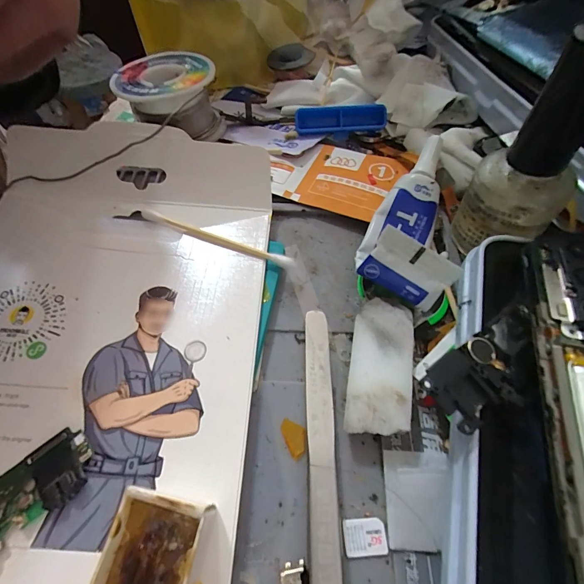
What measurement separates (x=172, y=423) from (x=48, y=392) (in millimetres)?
43

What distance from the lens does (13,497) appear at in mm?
90

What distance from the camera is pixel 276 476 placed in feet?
0.34

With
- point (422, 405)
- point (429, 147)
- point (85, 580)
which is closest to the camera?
point (85, 580)

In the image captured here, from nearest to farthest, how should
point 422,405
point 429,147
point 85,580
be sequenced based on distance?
point 85,580 → point 422,405 → point 429,147

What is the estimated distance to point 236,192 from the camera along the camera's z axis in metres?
0.15

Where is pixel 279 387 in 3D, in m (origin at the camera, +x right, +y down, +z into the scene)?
(-0.004, 0.035, 0.118)

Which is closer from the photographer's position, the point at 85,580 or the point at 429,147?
the point at 85,580

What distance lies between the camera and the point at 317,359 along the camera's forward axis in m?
0.12

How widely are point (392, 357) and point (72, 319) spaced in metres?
0.12

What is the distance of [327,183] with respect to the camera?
6.43 inches

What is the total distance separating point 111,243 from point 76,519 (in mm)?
97

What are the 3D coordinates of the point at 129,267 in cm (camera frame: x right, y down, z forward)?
(-6.7, -1.0, 13.2)

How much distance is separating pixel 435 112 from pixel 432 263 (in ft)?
0.37

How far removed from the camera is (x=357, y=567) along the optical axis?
0.09m

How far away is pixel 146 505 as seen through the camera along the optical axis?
0.270 feet

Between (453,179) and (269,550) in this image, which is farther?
(453,179)

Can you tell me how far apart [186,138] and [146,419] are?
118 mm

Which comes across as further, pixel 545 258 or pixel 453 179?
pixel 453 179

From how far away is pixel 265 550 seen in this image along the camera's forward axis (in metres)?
0.09

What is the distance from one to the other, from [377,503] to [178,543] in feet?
0.19

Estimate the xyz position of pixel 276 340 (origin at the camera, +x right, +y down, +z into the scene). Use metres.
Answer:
(-0.006, 0.019, 0.128)

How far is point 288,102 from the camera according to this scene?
0.680 feet
